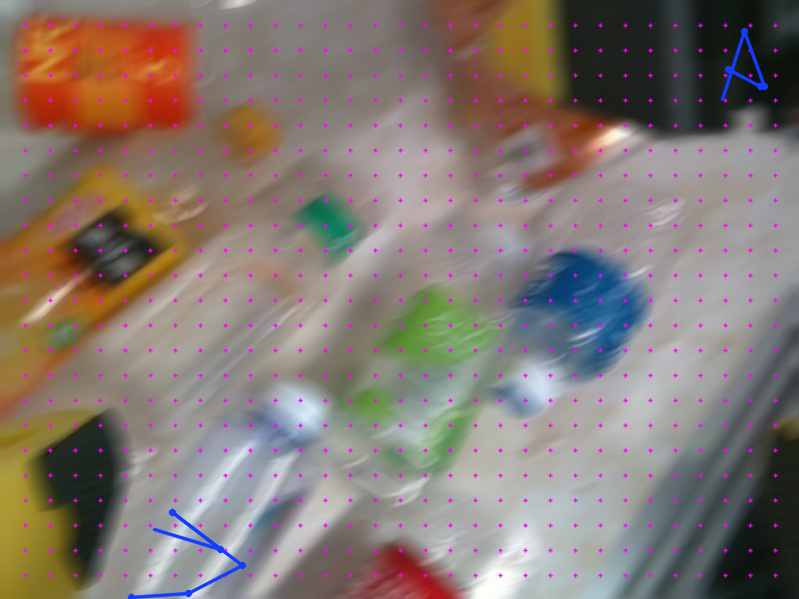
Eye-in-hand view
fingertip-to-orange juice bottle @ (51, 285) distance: 23.0 cm
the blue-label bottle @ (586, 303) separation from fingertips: 26.2 cm
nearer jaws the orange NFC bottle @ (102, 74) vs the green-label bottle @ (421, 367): The green-label bottle
